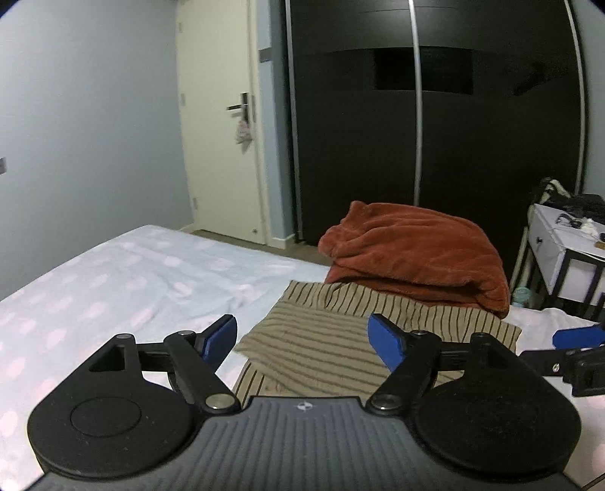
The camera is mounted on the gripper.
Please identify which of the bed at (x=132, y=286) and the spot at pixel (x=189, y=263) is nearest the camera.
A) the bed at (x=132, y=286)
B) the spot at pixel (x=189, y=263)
A)

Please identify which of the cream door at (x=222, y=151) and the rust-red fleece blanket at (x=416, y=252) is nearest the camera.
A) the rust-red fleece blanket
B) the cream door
A)

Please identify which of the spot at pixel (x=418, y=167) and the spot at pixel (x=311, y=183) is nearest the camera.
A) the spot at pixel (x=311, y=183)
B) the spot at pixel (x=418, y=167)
B)

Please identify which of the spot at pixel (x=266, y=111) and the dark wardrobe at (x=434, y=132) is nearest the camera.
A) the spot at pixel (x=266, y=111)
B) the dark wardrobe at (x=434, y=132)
B)

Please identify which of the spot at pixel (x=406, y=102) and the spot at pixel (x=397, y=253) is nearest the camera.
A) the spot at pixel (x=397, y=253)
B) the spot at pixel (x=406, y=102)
A)

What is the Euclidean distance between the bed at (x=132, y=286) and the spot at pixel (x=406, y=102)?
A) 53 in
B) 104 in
A)

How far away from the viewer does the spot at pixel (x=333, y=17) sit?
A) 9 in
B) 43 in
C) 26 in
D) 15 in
B)

